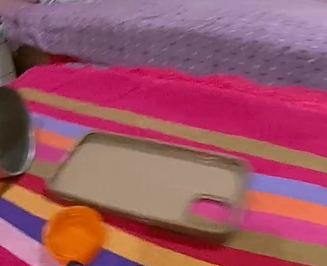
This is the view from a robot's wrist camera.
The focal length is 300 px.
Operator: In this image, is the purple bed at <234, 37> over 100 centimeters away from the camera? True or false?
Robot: false
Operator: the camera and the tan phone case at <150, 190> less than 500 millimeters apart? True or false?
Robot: true
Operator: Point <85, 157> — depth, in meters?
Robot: approx. 0.253 meters
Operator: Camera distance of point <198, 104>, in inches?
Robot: approx. 12.0 inches
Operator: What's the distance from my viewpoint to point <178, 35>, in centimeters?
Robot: approx. 92.8 centimeters
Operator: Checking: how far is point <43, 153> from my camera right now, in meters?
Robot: approx. 0.269 meters
